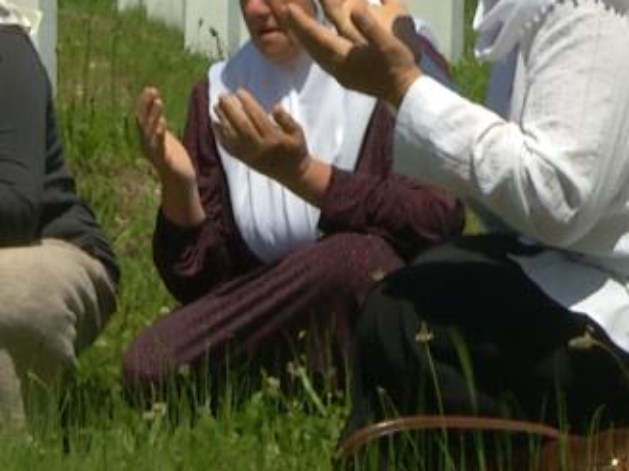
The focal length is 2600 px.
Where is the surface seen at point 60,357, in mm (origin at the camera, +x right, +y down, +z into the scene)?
(-593, 285, 6071)

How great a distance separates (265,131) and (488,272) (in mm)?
570

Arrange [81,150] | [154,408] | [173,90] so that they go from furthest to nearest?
[173,90], [81,150], [154,408]

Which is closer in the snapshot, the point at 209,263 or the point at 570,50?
the point at 570,50

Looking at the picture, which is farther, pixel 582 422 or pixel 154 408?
pixel 154 408

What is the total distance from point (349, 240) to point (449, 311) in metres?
1.06

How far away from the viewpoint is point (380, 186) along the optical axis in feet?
19.9

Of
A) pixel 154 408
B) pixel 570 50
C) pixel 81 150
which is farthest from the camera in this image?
pixel 81 150

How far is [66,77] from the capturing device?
42.9ft

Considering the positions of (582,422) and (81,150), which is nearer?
(582,422)

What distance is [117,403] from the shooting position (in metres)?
6.16

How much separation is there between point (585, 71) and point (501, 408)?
696 mm

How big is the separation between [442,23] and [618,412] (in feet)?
36.6

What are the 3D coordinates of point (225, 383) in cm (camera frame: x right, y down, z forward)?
(-21, 35, 622)

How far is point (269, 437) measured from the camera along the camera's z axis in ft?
18.9

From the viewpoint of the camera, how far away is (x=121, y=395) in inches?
247

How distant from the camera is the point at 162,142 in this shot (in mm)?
6010

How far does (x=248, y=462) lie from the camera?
554 cm

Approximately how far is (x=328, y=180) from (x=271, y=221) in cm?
76

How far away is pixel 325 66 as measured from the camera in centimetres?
490

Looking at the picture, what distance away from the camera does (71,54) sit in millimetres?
13656

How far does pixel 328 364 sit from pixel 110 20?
1020 cm

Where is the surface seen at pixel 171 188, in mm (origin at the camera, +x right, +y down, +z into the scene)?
(-346, -113, 6306)
